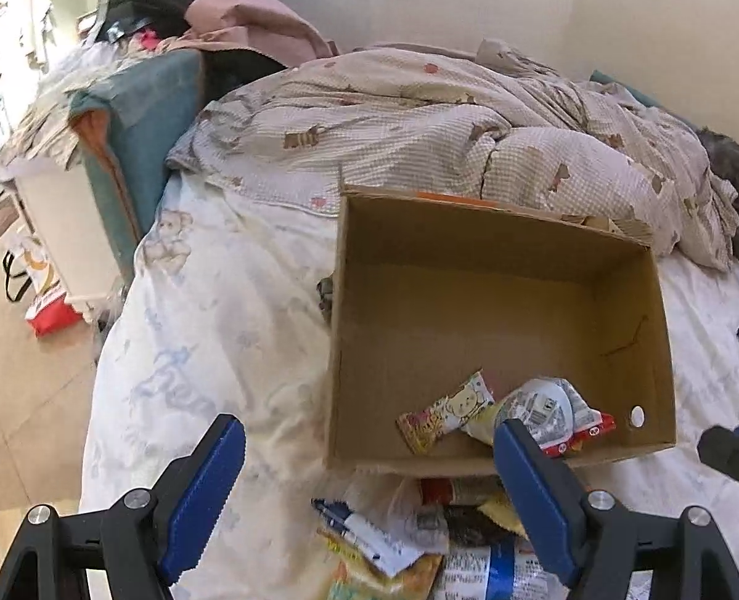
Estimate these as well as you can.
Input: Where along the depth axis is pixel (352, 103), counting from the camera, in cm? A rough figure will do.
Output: The camera is 62 cm from pixel (352, 103).
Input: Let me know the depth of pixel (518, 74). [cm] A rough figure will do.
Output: Maybe 107 cm.
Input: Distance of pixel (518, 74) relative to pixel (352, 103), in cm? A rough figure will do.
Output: Straight line: 82 cm.
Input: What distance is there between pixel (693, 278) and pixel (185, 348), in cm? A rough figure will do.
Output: About 80 cm, straight-line.
